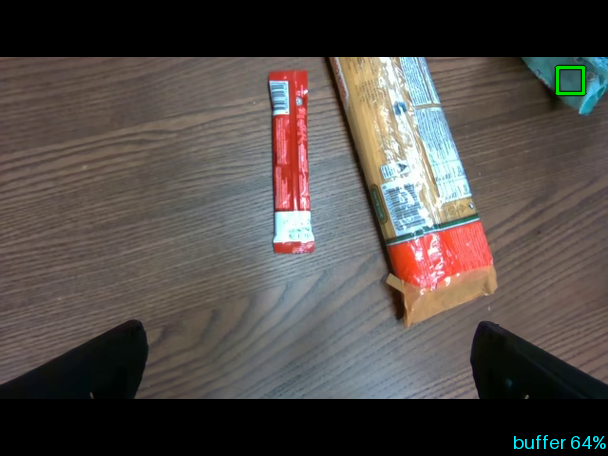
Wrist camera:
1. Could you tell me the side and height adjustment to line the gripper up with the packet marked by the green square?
right 245 millimeters, up 71 millimeters
